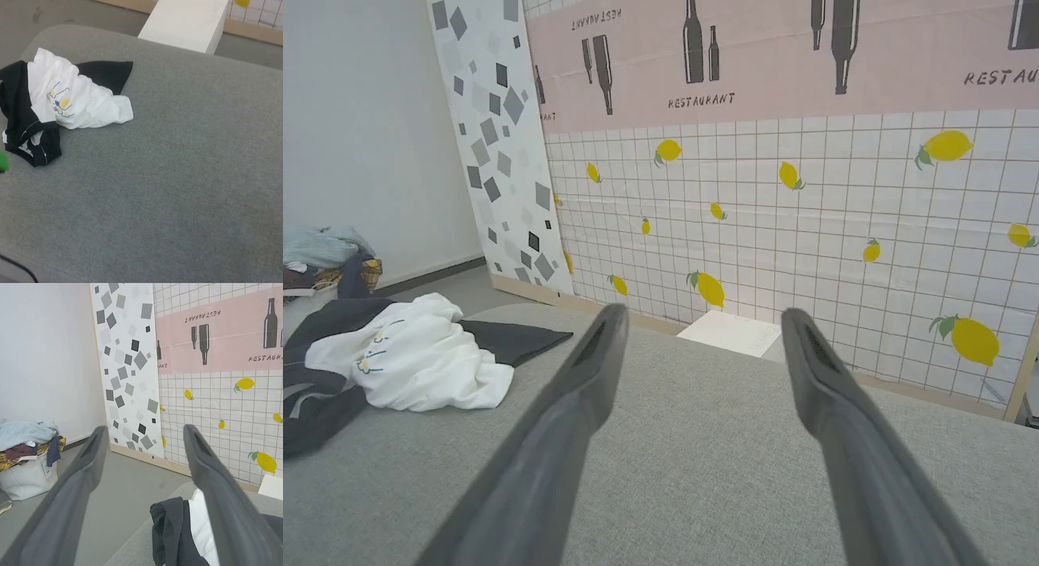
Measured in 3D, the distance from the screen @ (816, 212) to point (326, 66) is 192.4cm.
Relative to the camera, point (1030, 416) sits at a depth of 70.8cm.
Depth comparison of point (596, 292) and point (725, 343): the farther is point (596, 292).
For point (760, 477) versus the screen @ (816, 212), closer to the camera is point (760, 477).
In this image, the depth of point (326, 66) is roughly 153.5cm.
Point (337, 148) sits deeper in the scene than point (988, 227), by 98.2cm.
